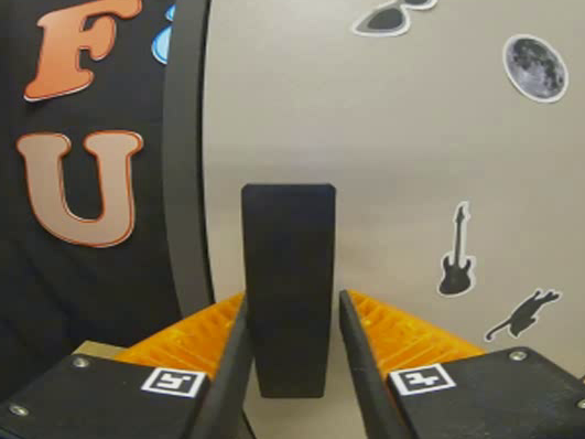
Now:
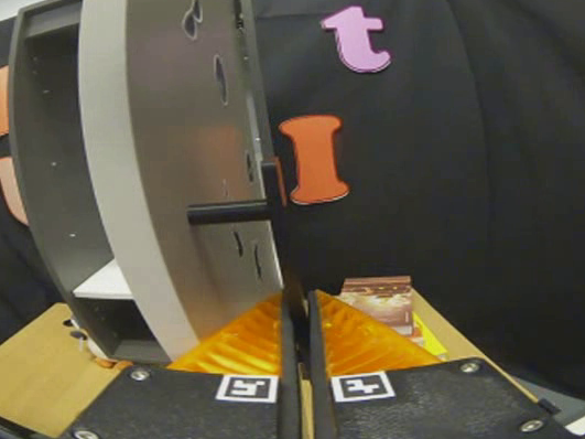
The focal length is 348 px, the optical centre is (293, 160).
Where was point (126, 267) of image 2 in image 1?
moved
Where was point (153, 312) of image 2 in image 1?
moved
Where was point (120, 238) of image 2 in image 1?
moved
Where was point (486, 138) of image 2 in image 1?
hidden
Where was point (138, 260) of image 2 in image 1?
moved
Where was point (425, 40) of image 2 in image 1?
hidden
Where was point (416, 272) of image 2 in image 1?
hidden
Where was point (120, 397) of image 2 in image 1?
on the gripper
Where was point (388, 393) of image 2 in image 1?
on the gripper
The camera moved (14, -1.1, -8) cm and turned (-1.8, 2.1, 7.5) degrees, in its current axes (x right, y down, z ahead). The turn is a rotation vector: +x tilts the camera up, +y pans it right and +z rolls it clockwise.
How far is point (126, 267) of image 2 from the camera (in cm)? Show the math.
Match in image 1: it moved, so can't triangulate
Estimated depth ≈ 9.1 cm
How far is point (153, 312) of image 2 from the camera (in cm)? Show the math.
Match in image 1: it moved, so can't triangulate
Estimated depth ≈ 9.3 cm
